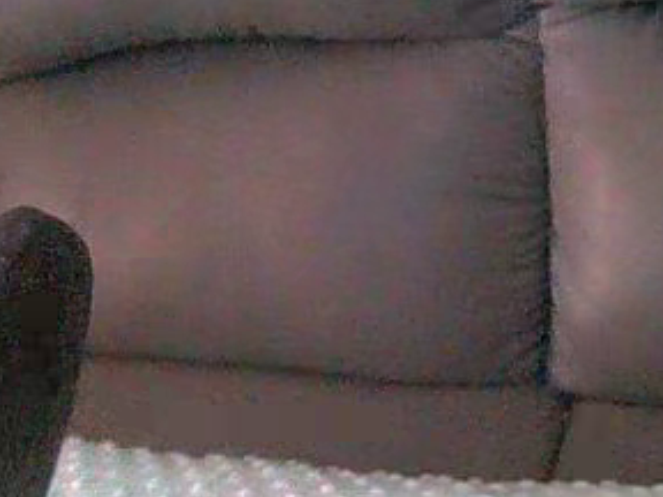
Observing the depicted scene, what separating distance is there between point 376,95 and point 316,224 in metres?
0.10

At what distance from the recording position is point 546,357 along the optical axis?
67.6 cm

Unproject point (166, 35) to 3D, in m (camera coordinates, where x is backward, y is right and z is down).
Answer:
(-0.734, -0.131, -0.169)

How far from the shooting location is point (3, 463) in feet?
0.25

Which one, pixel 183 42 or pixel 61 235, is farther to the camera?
pixel 183 42

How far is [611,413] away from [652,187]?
0.16 metres

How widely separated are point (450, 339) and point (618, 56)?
0.757ft

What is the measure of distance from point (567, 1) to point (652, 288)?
0.20 m

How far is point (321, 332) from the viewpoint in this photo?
711 millimetres

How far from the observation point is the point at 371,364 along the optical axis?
70.9 cm

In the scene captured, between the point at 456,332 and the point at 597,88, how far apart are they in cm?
19.9

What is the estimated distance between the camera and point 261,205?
0.71 m

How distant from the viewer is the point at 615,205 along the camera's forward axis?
618mm

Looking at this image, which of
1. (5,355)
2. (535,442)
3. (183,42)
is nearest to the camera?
(5,355)

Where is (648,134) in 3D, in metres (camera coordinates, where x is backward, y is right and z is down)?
(-0.602, 0.204, -0.073)

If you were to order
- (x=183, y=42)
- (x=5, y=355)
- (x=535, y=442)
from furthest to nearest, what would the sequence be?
(x=183, y=42) → (x=535, y=442) → (x=5, y=355)

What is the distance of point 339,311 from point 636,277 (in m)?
0.21

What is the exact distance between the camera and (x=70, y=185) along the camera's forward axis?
78.6cm

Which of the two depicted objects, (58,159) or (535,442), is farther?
(58,159)

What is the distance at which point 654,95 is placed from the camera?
59.9 cm

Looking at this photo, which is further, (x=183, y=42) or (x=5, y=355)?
(x=183, y=42)

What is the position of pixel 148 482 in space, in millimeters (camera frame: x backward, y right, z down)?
(-525, -103, 131)

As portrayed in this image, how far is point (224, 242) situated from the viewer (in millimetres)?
722
